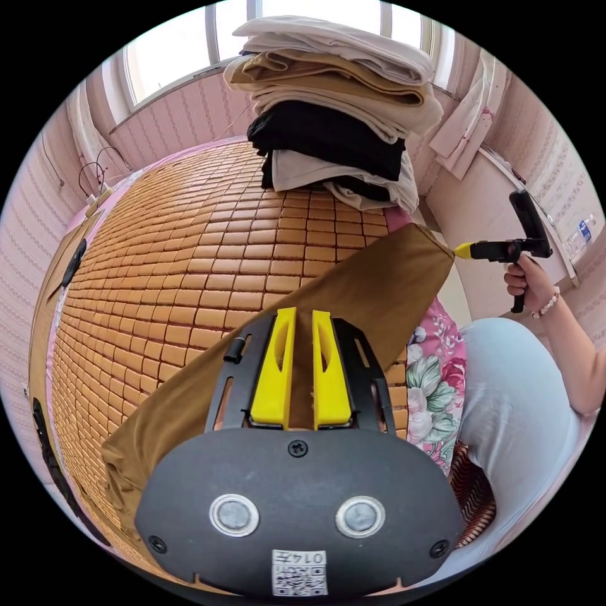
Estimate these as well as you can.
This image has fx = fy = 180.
The spot at pixel (x=157, y=403) and the spot at pixel (x=329, y=408) differ in depth, and the closer of them is the spot at pixel (x=329, y=408).
In this photo, of the spot at pixel (x=418, y=389) and the spot at pixel (x=422, y=314), the more distant one is the spot at pixel (x=422, y=314).
The depth of the spot at pixel (x=220, y=254) exceeds that of the spot at pixel (x=166, y=336) by 4.0 centimetres.
Along the camera's viewing axis, the spot at pixel (x=412, y=323) is 18.7 centimetres out.
The Euclidean distance from the spot at pixel (x=166, y=336) to the spot at pixel (x=157, y=403) measures 8.7 centimetres.
